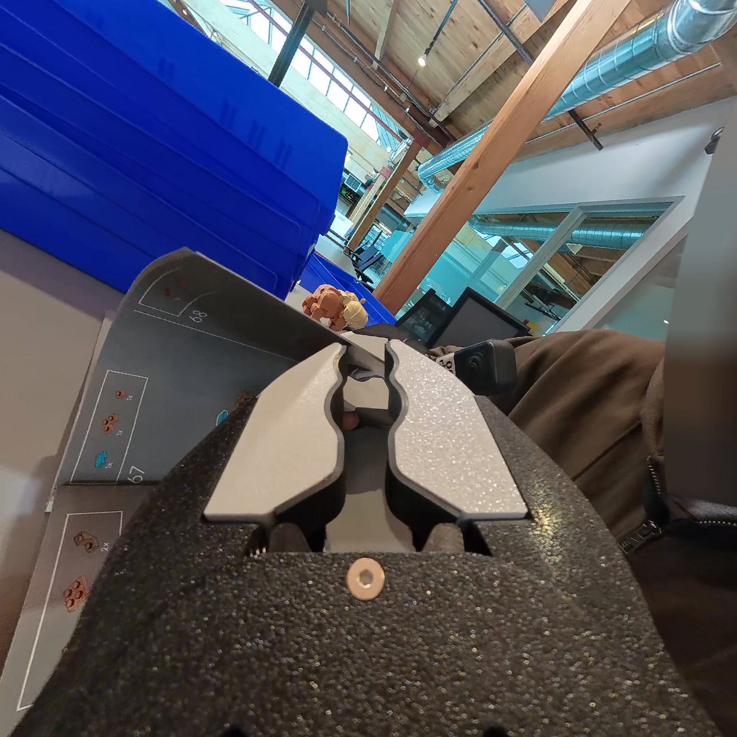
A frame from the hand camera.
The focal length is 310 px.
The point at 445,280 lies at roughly 436.0 cm from the camera.
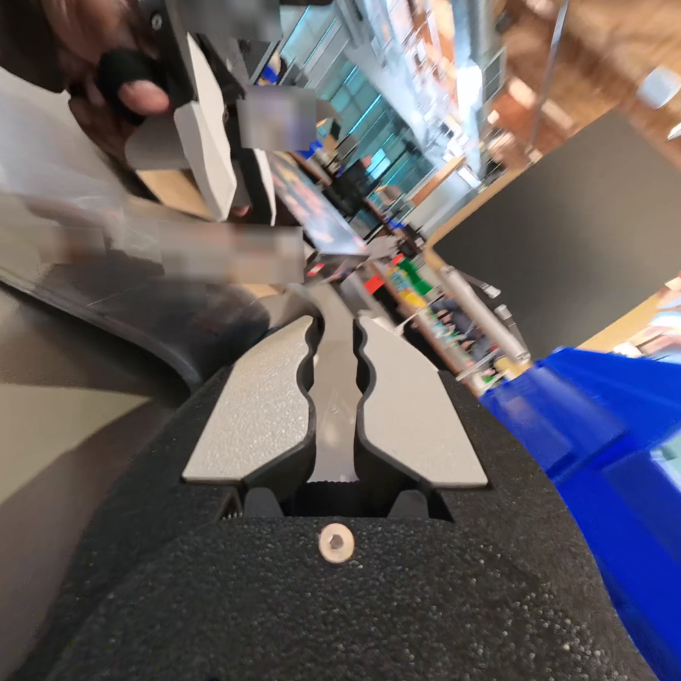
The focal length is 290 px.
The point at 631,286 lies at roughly 47.9 cm from the camera.
